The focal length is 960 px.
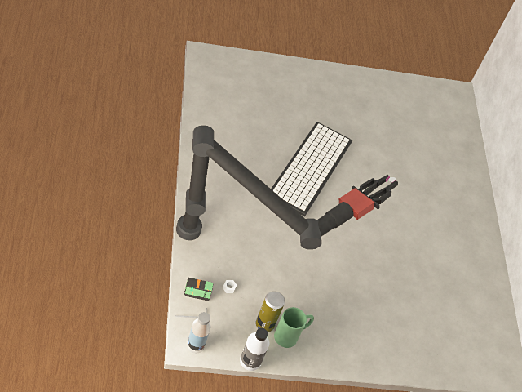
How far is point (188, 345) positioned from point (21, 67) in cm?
210.1

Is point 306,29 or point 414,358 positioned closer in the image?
point 414,358

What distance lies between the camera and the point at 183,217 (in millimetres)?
2699

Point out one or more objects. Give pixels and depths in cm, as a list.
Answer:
- bottle [199,333]: 240.9 cm

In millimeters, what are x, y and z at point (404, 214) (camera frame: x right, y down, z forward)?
(436, 56, 2917)

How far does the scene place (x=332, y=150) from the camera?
9.828ft

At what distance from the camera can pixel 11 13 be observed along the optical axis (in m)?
4.341

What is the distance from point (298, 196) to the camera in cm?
285.8

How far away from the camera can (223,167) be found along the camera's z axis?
239.7 cm

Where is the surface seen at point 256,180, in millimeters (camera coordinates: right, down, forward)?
(-11, -40, 2398)

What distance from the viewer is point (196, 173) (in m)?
2.481

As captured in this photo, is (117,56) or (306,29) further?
(306,29)

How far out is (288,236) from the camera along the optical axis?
2.778 metres

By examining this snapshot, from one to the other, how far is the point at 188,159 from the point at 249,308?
0.528 meters

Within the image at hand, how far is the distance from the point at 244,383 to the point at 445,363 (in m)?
1.035

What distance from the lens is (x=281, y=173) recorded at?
289.8 cm

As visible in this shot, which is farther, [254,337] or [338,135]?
[338,135]

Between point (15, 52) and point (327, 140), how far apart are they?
1808 millimetres
